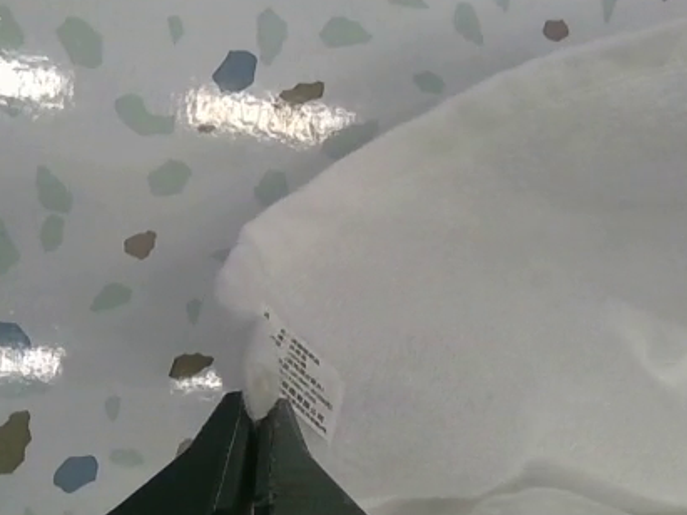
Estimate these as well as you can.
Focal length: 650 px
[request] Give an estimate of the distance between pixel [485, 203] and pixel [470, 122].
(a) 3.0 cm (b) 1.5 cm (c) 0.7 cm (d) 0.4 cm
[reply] a
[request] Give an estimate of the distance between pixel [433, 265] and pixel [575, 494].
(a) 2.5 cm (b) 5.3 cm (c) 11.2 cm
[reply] c
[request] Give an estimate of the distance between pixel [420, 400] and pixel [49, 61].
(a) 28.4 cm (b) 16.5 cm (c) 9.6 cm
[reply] b
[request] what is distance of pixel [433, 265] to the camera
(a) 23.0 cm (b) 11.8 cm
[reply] a
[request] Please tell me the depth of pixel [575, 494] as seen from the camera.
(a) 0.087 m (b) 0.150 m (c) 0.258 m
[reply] c
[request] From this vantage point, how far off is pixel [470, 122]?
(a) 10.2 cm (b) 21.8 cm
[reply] b
